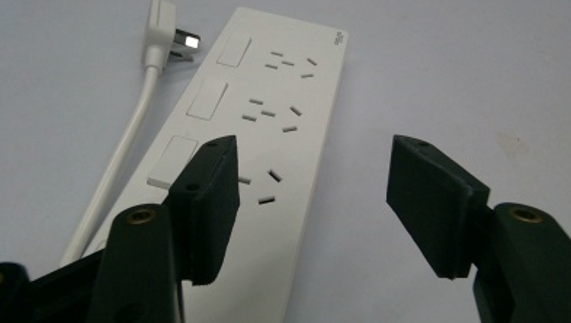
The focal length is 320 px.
- Give me the range from the camera to the strip near <276, 92>. (Unit: millimeters)
- Approx. 185 mm.
- What's the length of the vector from the plug near <160, 22> to point <156, 24> in millimeters?
- Approx. 3 mm.
- How far is it from point <363, 99> over to the strip near <276, 92> in millimeters?
- Approx. 70 mm.
- Nearer to camera: point <34, 41>, or point <156, 24>?
- Point <156, 24>.
